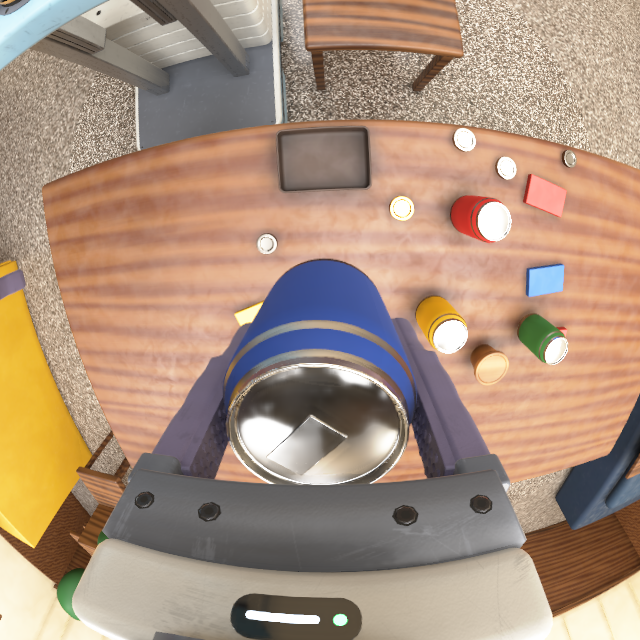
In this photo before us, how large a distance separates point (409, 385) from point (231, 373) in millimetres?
54

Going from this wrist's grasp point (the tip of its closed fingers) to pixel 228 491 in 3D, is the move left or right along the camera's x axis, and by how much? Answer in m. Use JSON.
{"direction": "left", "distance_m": 0.021}

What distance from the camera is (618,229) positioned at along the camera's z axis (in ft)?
1.51

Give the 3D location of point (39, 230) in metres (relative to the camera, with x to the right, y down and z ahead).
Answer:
(-1.572, -0.502, 1.261)

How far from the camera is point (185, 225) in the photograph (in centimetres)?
50.6

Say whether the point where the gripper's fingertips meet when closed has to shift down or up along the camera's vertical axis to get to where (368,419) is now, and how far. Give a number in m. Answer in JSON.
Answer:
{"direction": "down", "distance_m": 0.021}

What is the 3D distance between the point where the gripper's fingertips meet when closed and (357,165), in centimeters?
38.7

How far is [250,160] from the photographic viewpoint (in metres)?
0.46

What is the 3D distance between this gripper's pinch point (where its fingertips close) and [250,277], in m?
0.40

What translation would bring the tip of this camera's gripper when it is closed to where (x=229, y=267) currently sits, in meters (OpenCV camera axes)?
(-0.159, -0.099, 0.366)

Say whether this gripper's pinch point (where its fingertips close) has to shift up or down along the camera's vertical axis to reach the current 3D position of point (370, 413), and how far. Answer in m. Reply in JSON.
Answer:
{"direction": "down", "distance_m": 0.019}

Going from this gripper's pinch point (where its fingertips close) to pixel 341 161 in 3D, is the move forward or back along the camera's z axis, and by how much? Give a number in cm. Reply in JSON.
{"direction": "forward", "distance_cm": 28.9}

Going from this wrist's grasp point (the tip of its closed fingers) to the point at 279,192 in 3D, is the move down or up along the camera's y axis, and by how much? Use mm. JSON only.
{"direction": "up", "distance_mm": 212}

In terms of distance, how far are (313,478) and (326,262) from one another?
0.10m

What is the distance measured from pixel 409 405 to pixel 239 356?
53 mm

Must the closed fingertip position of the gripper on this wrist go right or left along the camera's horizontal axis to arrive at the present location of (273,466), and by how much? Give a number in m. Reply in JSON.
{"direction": "left", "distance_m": 0.018}

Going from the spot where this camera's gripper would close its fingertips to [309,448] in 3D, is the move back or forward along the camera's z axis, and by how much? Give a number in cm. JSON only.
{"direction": "back", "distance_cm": 7.5}

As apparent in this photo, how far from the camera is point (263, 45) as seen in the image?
789 mm

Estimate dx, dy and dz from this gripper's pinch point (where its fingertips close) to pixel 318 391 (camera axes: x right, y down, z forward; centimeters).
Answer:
(-0.3, 1.2, -8.3)

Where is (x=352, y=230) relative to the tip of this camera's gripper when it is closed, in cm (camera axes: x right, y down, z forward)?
(5.0, -15.3, 33.5)
